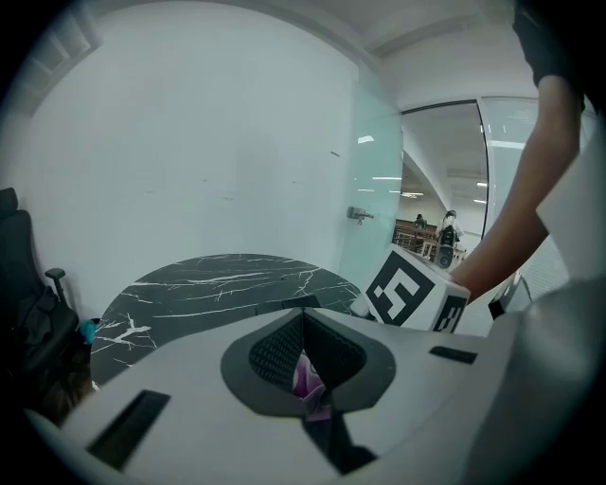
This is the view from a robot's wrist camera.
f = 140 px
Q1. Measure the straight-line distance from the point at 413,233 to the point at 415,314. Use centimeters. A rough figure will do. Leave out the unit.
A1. 469

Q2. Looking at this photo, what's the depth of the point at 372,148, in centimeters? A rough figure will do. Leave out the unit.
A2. 108

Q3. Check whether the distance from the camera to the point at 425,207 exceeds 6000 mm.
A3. No.

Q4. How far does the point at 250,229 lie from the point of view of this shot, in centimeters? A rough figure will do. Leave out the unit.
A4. 75

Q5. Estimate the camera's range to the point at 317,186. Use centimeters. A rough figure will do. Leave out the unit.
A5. 91

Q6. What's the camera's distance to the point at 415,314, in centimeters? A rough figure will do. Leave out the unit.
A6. 8

